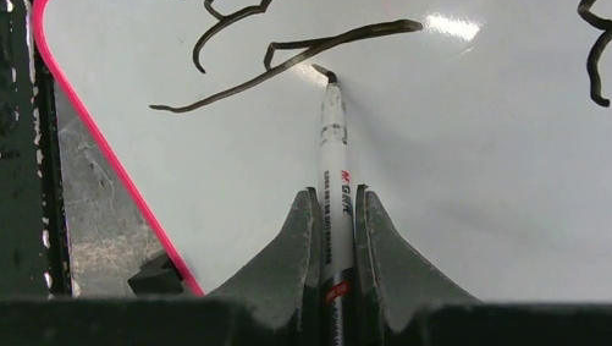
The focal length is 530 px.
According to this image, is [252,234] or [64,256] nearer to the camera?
[252,234]

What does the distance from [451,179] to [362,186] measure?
53 millimetres

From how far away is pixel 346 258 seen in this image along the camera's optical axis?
0.098 metres

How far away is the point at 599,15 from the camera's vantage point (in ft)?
0.454

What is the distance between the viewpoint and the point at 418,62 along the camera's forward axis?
0.168 metres

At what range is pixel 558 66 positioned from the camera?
149mm

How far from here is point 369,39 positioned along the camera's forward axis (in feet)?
0.567

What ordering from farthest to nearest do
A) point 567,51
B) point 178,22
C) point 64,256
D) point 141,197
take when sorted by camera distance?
1. point 64,256
2. point 141,197
3. point 178,22
4. point 567,51

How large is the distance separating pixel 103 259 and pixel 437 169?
0.609 feet

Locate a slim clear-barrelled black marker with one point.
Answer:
(334, 133)

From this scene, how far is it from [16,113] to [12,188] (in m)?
0.037

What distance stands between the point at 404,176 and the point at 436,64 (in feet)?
0.142

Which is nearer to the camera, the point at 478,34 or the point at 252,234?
the point at 478,34

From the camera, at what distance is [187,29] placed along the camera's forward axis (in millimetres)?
206

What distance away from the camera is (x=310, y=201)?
0.416ft

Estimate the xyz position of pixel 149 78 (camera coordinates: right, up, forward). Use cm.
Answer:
(-6.5, 4.0, 22.5)

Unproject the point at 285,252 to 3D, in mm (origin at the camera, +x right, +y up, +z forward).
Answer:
(-3, -14, 97)

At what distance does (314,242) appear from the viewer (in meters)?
0.101
